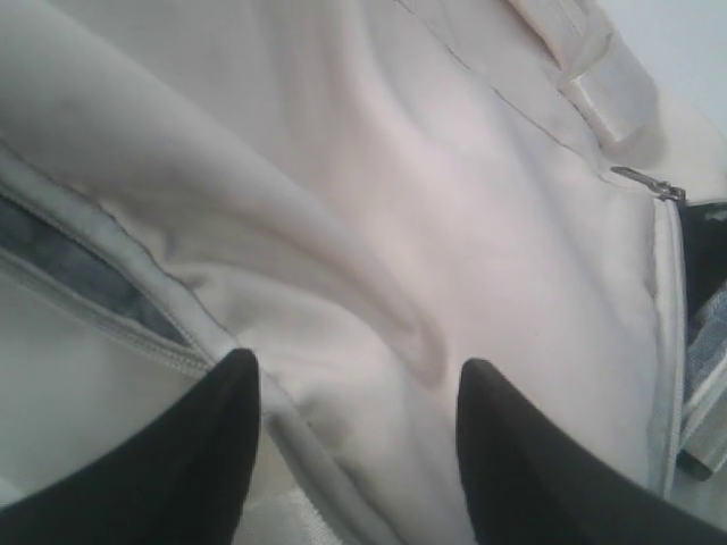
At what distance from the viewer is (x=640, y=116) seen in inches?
11.36

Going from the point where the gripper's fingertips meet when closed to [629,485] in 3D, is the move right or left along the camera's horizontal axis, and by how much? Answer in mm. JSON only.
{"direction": "right", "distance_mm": 36}

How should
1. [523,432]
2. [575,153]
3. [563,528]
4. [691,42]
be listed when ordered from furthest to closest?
[691,42] → [575,153] → [523,432] → [563,528]

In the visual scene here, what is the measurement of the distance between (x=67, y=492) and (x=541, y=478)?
5.9 centimetres

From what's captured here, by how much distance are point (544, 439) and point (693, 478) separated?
168mm

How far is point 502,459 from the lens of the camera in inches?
3.58

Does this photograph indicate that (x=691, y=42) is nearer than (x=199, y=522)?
No

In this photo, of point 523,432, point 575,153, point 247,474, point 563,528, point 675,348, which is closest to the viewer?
point 563,528

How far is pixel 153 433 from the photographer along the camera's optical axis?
8.2 centimetres

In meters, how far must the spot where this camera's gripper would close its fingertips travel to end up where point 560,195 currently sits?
0.163

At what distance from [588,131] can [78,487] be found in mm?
266

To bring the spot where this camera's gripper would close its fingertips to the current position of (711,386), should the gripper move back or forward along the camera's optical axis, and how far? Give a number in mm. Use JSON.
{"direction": "forward", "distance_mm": 86}

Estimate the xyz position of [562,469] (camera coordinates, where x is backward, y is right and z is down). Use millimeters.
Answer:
(-78, 28, 30)

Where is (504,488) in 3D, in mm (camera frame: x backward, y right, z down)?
(-89, 23, 38)

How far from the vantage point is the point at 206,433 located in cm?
8.3

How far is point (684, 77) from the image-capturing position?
472 mm

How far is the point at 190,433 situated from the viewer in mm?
83

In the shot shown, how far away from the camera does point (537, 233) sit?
21.9 centimetres

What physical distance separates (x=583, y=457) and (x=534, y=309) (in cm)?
12.1

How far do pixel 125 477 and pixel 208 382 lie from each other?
0.029 m

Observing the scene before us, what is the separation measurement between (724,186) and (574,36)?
0.342 feet

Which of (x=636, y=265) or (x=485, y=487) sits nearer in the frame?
(x=485, y=487)

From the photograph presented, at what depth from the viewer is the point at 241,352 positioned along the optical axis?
0.375 ft

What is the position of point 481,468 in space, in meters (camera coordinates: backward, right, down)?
(-0.101, 0.021, 0.039)

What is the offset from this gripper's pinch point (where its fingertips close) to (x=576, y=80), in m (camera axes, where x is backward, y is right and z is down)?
(-0.147, 0.102, -0.112)

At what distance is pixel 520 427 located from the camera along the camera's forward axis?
0.089m

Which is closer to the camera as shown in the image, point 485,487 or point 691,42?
point 485,487
